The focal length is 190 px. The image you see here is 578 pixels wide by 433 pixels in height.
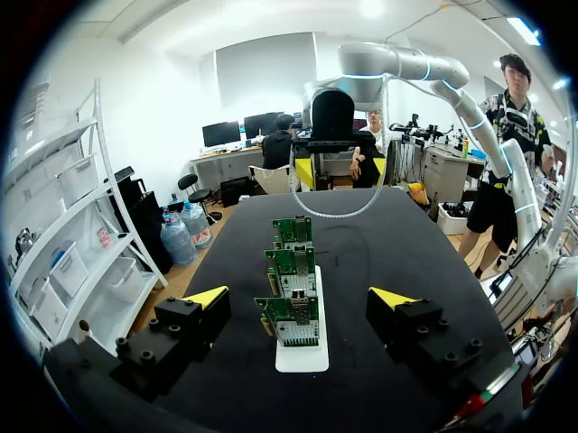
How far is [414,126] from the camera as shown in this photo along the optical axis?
6.070 ft

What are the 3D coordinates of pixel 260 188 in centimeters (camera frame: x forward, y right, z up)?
(281.3, -56.2, 47.6)

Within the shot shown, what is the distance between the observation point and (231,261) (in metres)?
0.451

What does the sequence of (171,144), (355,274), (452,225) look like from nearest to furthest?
(355,274) → (452,225) → (171,144)

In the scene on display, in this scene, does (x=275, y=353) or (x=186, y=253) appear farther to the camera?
(x=186, y=253)

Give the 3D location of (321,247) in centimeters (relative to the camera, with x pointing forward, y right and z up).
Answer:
(46.4, 5.8, -6.7)

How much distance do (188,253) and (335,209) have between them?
4.871ft

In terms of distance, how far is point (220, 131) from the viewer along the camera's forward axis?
2.533 metres

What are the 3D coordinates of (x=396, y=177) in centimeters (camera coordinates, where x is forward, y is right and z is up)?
(240.5, 140.0, 61.6)

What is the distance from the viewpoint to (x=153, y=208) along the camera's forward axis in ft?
4.431

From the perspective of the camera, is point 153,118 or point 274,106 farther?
point 274,106

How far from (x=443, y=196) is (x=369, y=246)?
5.912 ft

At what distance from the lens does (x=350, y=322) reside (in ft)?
0.928

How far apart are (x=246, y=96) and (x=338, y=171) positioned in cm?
192.6

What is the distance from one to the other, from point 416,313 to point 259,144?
2618 millimetres

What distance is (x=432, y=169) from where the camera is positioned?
63.90 inches

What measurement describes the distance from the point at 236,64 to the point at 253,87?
1.822 feet

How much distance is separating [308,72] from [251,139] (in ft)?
4.584

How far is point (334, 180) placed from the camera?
2.895 meters

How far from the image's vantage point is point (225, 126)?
2516mm

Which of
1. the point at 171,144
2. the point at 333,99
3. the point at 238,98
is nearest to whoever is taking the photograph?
the point at 333,99

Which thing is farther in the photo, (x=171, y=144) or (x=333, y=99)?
(x=171, y=144)

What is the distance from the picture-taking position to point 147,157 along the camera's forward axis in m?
1.531
